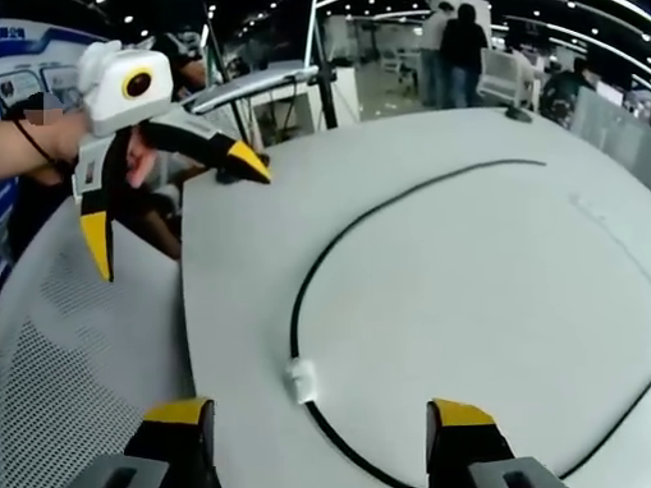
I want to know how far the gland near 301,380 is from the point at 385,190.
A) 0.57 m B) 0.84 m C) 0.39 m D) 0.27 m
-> D
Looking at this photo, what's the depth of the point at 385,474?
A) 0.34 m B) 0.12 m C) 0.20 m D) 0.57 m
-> B
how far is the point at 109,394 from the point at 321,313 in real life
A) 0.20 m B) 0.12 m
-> A
